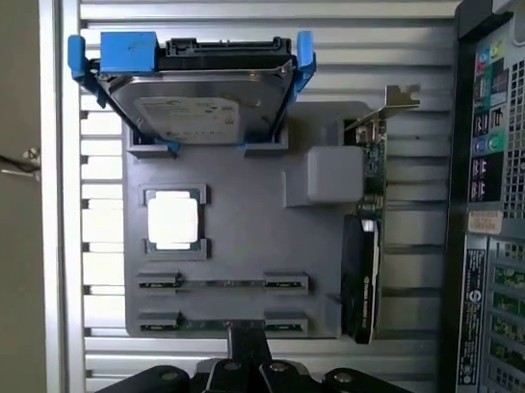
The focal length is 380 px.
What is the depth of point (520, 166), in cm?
26.3
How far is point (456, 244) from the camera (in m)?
0.323
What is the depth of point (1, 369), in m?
1.263
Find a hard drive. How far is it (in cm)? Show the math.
Pixel: (184, 91)
Endpoints: (87, 88), (301, 88)
Size in pixels = 301 − 87 = 214 px
Physical size ≈ 11.3 cm
Distance from the camera = focal length × physical size / size in pixels = 380 × 11.3 / 214 = 20.1 cm
